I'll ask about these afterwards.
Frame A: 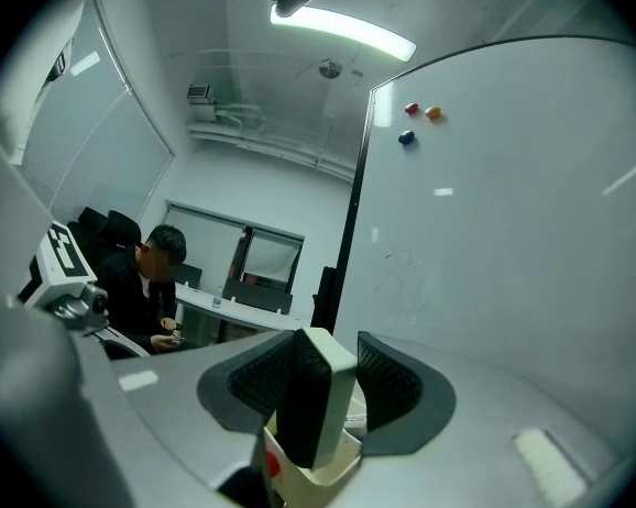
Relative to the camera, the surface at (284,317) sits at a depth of 6ft.
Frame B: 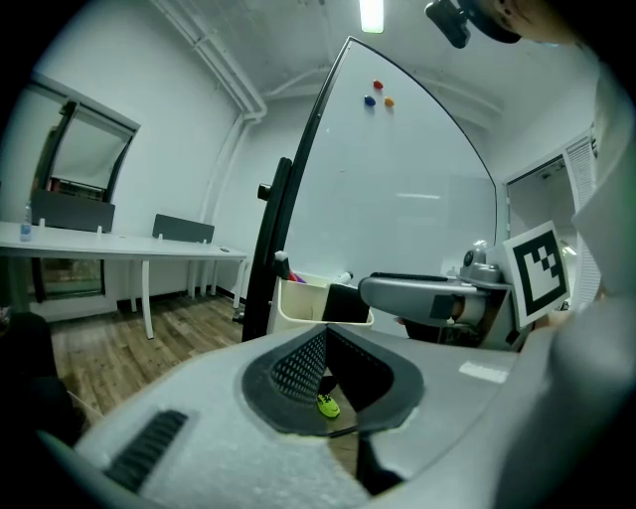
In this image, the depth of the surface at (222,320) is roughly 5ft.
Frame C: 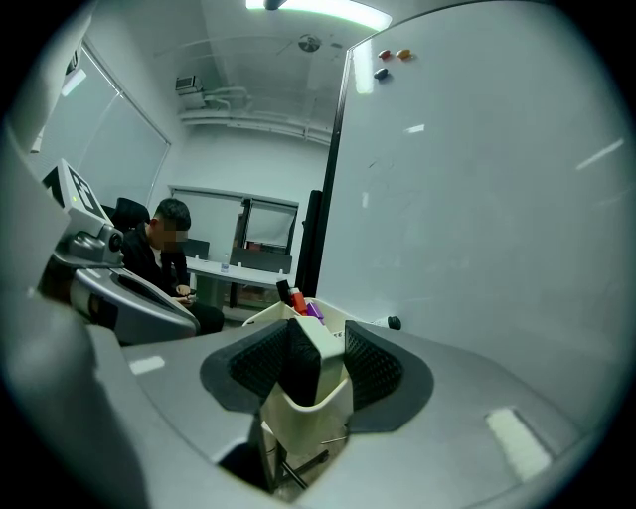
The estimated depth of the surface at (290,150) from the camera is 6ft.
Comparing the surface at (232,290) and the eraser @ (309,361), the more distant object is the surface at (232,290).
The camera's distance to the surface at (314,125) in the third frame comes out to 6ft.
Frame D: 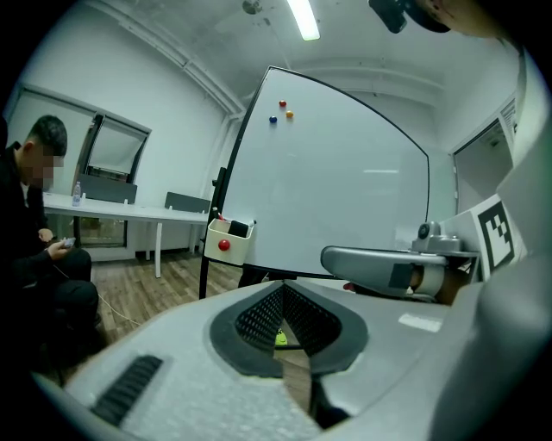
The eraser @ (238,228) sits 1ft from the camera.
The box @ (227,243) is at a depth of 1ft.
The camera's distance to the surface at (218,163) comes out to 7ft.
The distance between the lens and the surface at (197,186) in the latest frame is 7ft.
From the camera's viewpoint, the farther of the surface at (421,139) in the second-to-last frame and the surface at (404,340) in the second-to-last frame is the surface at (421,139) in the second-to-last frame.
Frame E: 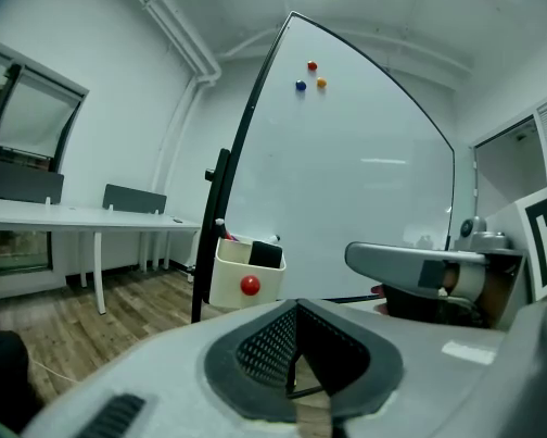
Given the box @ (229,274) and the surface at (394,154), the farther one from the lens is the surface at (394,154).
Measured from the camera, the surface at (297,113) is 1ft away.
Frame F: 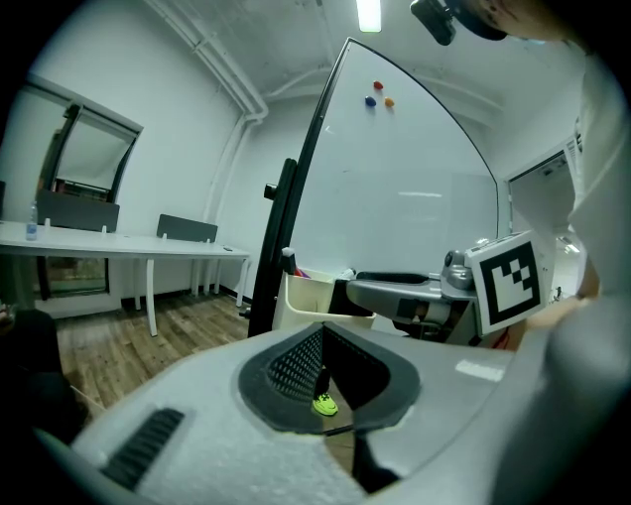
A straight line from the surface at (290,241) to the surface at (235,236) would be 7ft long.
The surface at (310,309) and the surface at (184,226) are 7ft apart.
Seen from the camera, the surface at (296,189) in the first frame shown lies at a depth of 7ft.
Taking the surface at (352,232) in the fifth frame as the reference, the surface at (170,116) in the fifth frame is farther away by 5ft.
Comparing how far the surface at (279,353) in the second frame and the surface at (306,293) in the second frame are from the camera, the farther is the surface at (306,293) in the second frame.
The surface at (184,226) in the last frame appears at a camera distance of 5ft.
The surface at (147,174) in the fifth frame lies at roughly 6ft from the camera.
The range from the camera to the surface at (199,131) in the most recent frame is 4ft.
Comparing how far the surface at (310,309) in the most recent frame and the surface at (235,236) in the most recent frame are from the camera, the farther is the surface at (235,236) in the most recent frame.
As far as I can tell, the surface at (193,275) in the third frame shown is 4ft from the camera.
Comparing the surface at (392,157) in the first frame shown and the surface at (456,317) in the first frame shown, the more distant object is the surface at (392,157) in the first frame shown.
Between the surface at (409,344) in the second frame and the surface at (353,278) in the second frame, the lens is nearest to the surface at (409,344) in the second frame.
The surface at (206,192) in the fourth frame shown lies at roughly 7ft from the camera.
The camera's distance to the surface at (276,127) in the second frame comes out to 6ft.
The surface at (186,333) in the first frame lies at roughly 5ft from the camera.
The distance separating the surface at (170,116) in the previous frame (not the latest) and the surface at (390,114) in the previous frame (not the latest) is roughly 8ft.
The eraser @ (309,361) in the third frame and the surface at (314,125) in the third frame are 8ft apart.
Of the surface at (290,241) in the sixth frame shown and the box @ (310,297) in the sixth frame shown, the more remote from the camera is the surface at (290,241) in the sixth frame shown.
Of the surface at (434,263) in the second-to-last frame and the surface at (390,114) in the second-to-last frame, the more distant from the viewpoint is the surface at (390,114) in the second-to-last frame.
